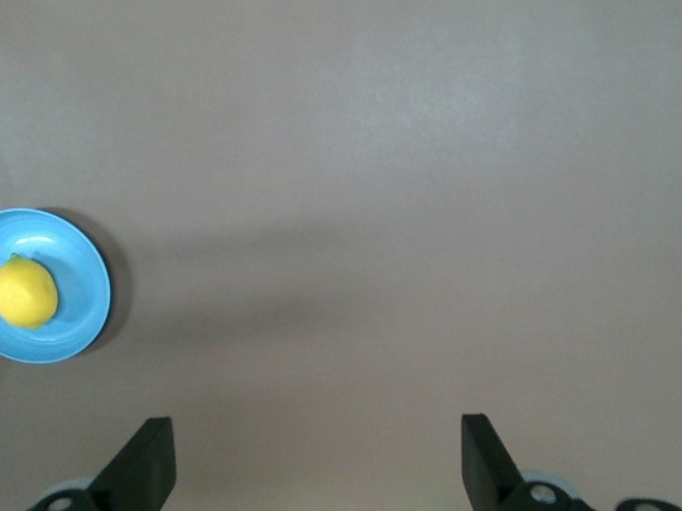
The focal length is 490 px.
Query: Estimate how far from the lens the point at [488, 346] is. (in cm)
Result: 63.9
Query: Estimate how far from the lens the point at [499, 112] is. (in cm)
Result: 58.0
Query: Estimate how far from the lens the point at [542, 299] is. (in cm)
Result: 62.5
Query: Estimate how far from the lens the point at [409, 213] is. (in cm)
Result: 60.7
Query: Estimate how far from the lens the point at [18, 136] is. (in cm)
Result: 60.0
Query: Estimate how far from the lens the point at [673, 66] is. (in cm)
Result: 56.4
Query: Range to the point at [255, 133]? (in cm)
Result: 59.2
Query: distance from the point at [255, 133] to the point at [673, 66]? (in cm)
Result: 50.7
